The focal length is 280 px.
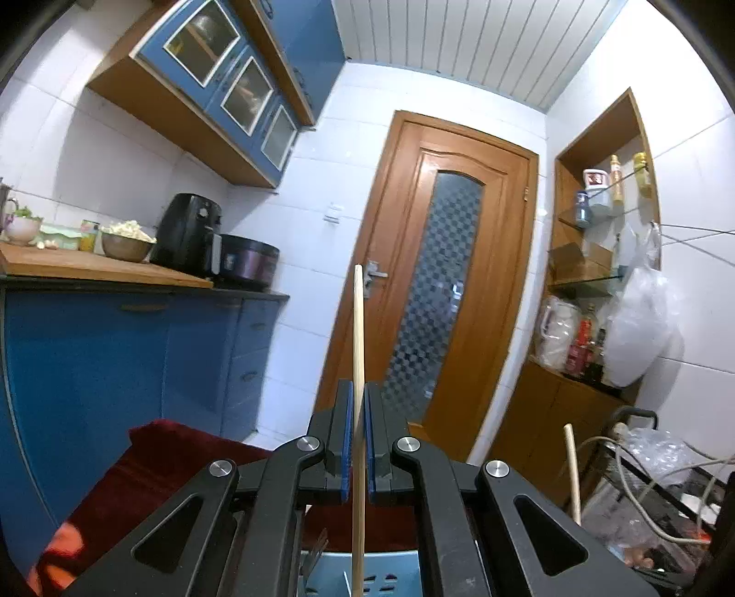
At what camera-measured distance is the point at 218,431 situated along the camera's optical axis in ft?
3.278

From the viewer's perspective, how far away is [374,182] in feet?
4.366

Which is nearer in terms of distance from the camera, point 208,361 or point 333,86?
point 208,361

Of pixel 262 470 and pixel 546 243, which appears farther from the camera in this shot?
pixel 546 243

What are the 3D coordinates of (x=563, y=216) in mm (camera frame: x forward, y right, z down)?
(1080, 996, -485)

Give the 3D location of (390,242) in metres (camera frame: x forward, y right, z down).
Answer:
(1.335, 0.139, -0.347)

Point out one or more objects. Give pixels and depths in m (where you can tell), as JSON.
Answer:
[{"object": "wooden chopstick", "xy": [359, 368]}, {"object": "wooden door", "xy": [460, 276], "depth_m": 1.316}]

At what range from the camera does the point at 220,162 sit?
1.060 metres

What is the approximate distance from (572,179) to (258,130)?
1582mm

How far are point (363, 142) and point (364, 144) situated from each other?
13 millimetres

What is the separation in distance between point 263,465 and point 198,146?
1283 millimetres

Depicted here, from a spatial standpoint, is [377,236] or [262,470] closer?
[262,470]

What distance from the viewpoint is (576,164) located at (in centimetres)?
101.4

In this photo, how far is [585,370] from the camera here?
785 millimetres

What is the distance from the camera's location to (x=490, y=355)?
51.12 inches

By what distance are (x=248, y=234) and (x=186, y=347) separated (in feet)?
2.834

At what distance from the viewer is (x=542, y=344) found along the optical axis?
1.046 meters

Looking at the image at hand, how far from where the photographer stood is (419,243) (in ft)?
4.352
